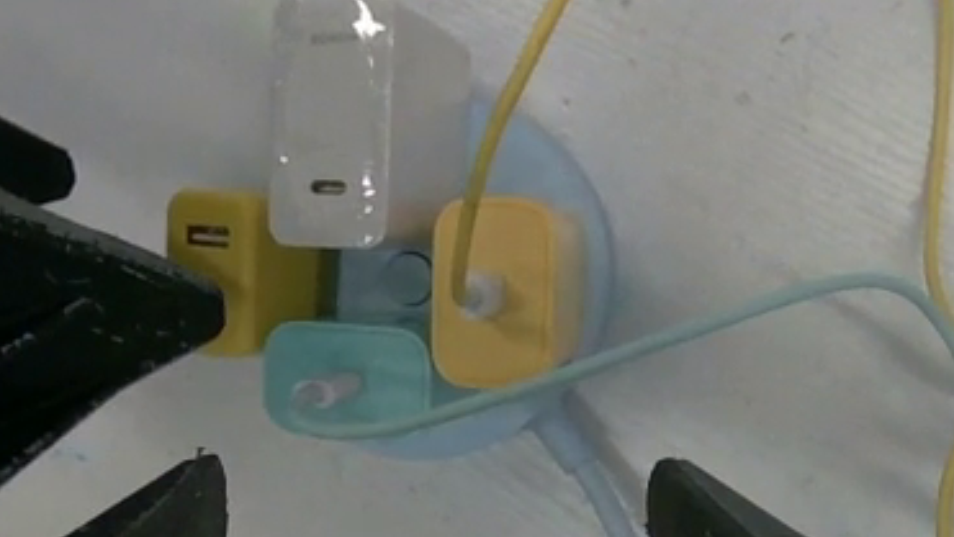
[request] In the image, which direction should the yellow USB plug at (219, 258) be nudged to increase its distance from the socket at (567, 245), left or right?
A) right B) left
[reply] B
[request] Turned a quarter turn clockwise, would the socket at (567, 245) sit above the yellow USB plug at (219, 258) in the picture?
A) yes B) no
[reply] B
